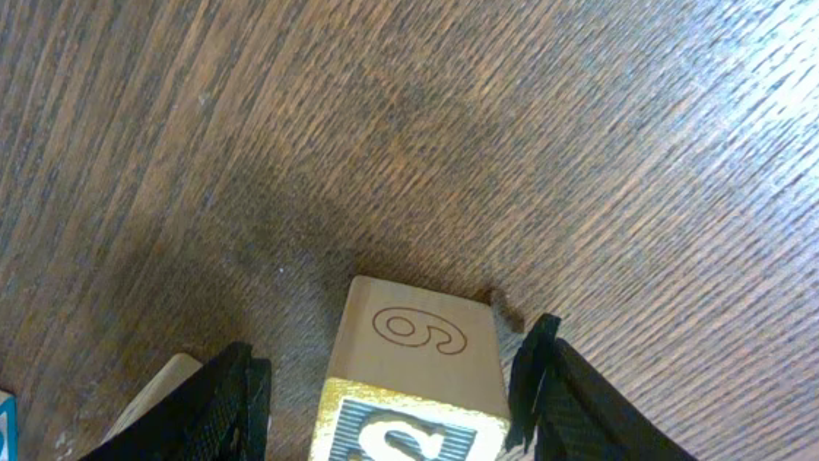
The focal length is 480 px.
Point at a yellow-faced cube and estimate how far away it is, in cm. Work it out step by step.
Position in the image: (415, 401)
Opposite edges: (329, 366), (505, 402)
Size in the image = √((505 − 329)² + (402 − 366)²) = 180 px
True size ≈ 2.9 cm
Distance from the camera = focal length × true size ÷ size in the image = 480 × 2.9 ÷ 180 = 7.7 cm
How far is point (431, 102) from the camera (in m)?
0.091
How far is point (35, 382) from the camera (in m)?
0.136
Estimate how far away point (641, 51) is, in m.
0.082
